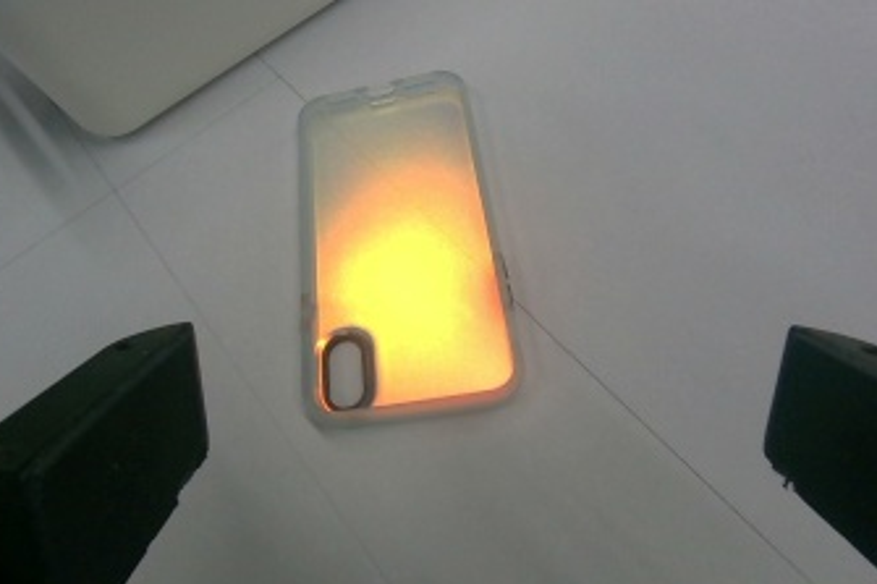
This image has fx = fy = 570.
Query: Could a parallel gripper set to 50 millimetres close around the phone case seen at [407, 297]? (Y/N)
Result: N.
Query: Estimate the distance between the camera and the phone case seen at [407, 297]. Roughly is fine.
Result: 213 millimetres.
